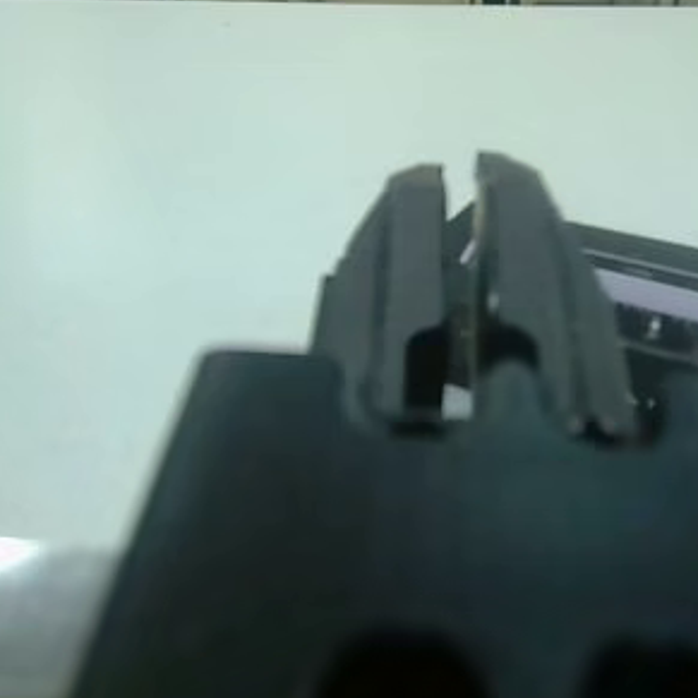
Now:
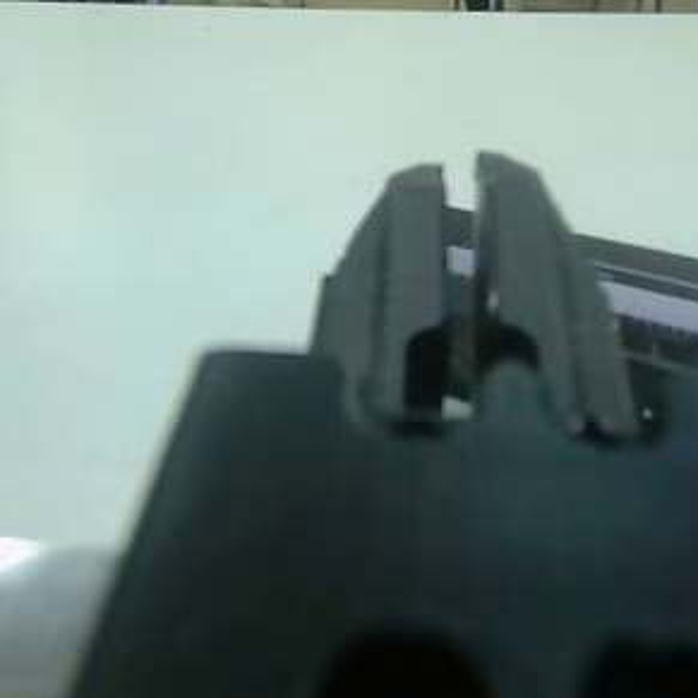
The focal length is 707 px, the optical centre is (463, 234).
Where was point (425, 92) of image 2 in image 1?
[447, 86]
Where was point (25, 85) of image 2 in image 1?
[48, 80]
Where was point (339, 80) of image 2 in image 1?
[360, 74]
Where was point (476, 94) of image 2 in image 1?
[498, 88]
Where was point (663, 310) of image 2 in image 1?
out of view
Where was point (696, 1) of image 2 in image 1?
out of view
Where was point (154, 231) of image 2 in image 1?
[180, 226]
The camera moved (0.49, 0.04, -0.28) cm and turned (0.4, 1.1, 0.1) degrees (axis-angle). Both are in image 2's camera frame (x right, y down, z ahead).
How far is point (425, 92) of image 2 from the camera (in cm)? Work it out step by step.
Same point in image 1: (447, 86)
Lens distortion: small
With the camera's turn undone = (447, 86) rotated by (-0.4, -1.1, -0.1) degrees = (433, 91)
Shift in x = 433 - 425 = 8 px, too small to triangulate
Depth by eye ~ 43.4 cm
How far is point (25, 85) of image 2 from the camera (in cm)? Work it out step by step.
Same point in image 1: (48, 80)
Lens distortion: small
With the camera's turn undone = (48, 80) rotated by (-0.4, -1.1, -0.1) degrees = (30, 84)
Shift in x = 30 - 25 = 5 px, too small to triangulate
Depth by eye ~ 43.1 cm
